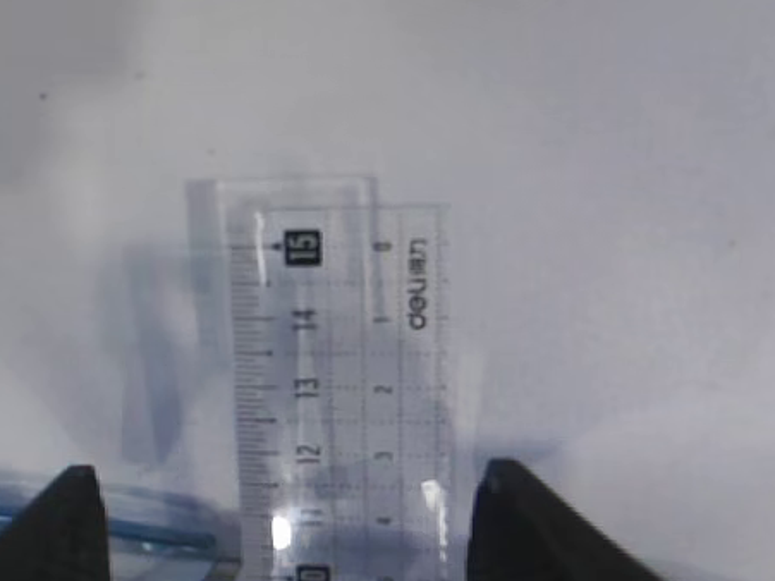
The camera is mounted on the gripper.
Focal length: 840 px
[request] Are the gripper fingertips closer than 7 centimetres to the ruler located at (339, 289)?
[reply] yes
